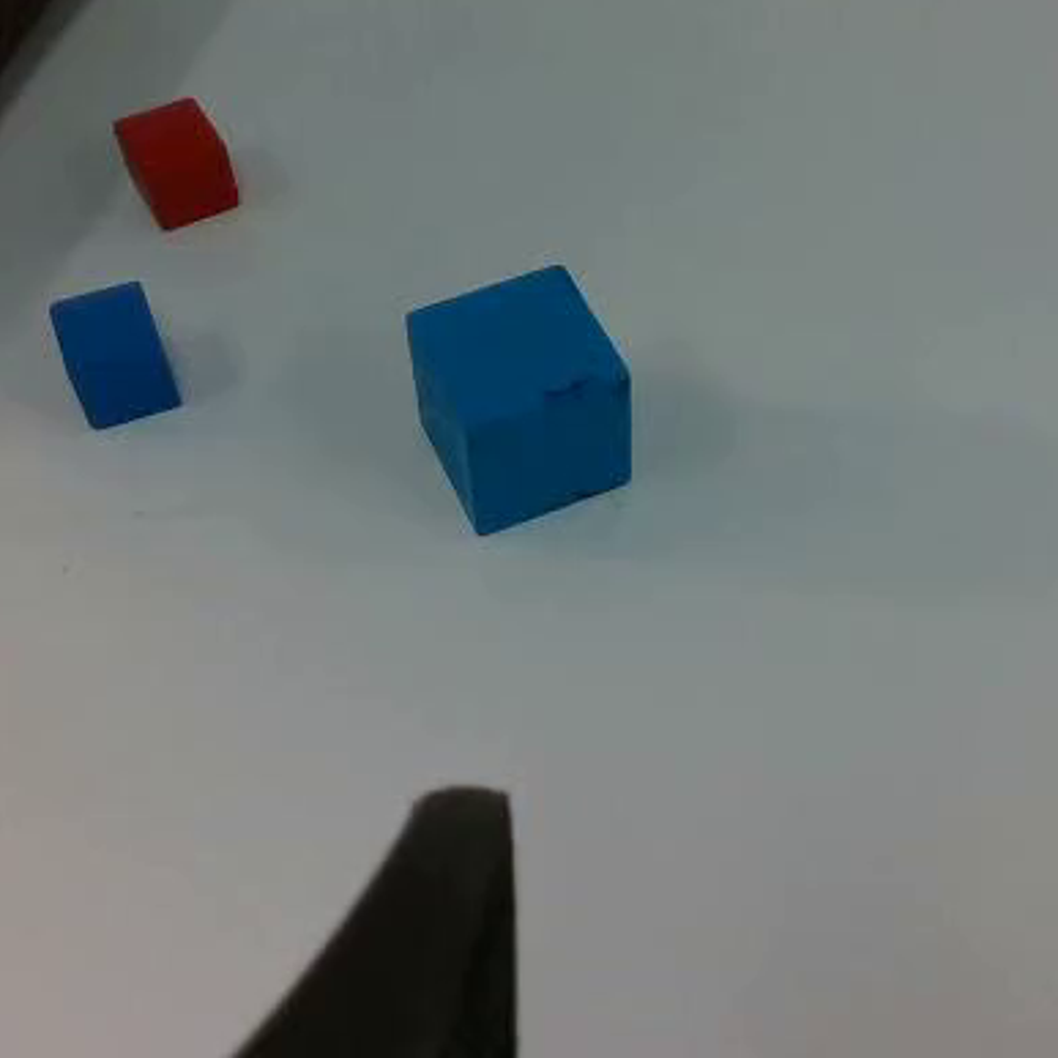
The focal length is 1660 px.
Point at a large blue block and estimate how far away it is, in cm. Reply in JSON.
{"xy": [518, 397], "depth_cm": 45.3}
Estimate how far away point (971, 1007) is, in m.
0.391
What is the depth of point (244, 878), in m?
0.415
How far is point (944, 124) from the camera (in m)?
0.604
